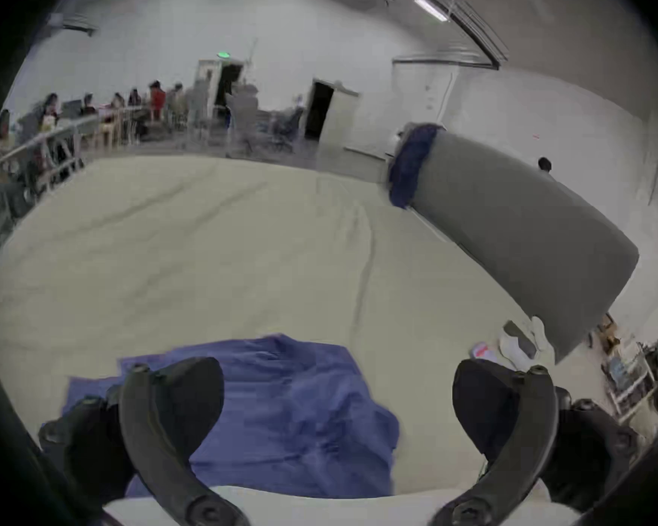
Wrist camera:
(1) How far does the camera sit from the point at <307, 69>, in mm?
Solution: 4684 mm
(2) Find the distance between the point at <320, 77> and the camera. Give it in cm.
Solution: 499.6 cm
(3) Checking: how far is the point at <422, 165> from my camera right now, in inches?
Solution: 42.8 in
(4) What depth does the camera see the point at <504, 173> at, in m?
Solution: 0.658 m
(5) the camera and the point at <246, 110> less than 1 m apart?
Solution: nope
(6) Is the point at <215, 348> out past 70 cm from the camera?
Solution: nope
